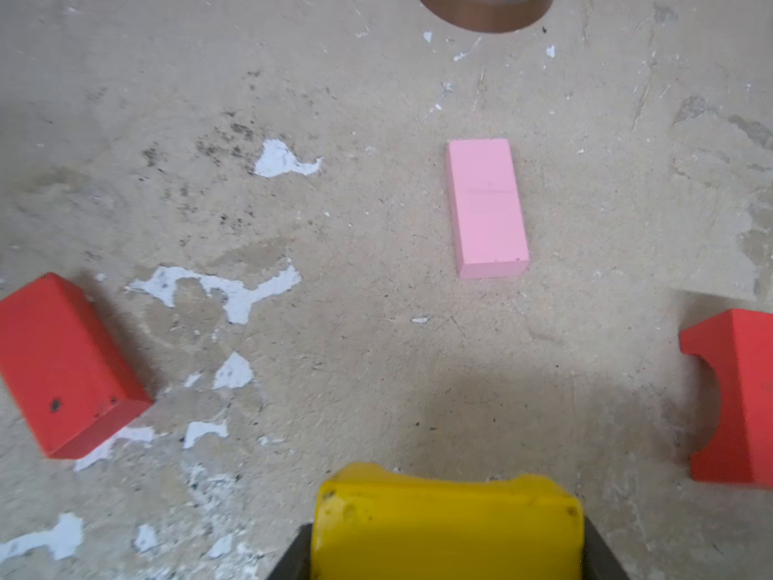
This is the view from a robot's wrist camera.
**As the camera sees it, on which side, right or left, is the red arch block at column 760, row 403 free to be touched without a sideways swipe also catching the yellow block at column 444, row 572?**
right

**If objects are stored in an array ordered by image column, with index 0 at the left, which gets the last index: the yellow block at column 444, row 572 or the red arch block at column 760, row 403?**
the red arch block

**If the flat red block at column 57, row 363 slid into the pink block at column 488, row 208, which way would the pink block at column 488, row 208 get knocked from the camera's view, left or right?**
right

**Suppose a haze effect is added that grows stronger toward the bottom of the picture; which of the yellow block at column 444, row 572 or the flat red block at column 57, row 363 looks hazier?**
the yellow block

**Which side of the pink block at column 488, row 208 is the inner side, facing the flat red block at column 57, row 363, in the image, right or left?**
left

